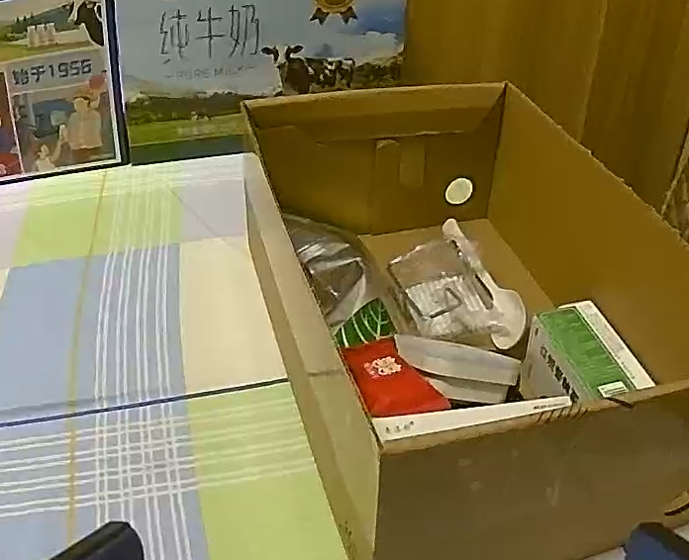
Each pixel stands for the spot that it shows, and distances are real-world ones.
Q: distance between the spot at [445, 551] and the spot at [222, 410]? The spot at [222, 410] lies at a distance from the spot at [445, 551] of about 18.9 centimeters.
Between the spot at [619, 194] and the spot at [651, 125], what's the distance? The estimated distance from the spot at [651, 125] to the spot at [619, 194] is 67.5 centimeters.
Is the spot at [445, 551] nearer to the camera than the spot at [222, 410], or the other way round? Between the spot at [222, 410] and the spot at [445, 551], the one that comes first in depth is the spot at [445, 551].
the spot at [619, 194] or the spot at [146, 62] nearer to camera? The nearer to the camera, of the spot at [619, 194] and the spot at [146, 62], is the spot at [619, 194].
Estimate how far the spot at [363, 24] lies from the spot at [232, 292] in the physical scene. The distance from the spot at [232, 292] to the spot at [363, 24] is 29.7 centimeters.
